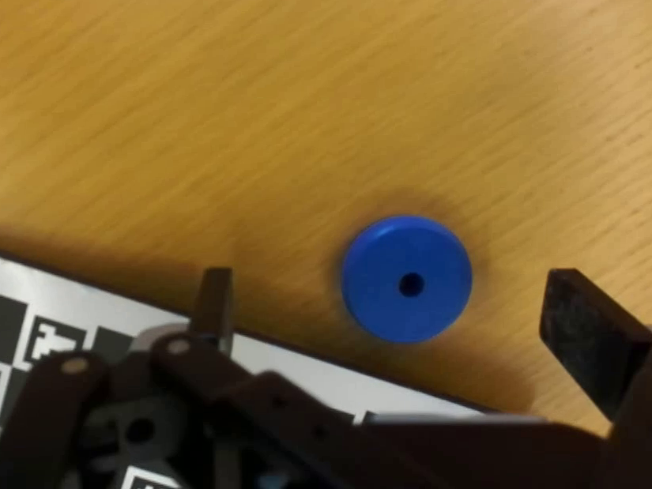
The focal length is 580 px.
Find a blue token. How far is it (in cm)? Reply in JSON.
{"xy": [407, 268], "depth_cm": 16.6}
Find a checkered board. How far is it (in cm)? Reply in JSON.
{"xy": [3, 314], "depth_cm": 16.2}
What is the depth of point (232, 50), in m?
0.16
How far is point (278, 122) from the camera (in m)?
0.16
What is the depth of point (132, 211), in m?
0.17
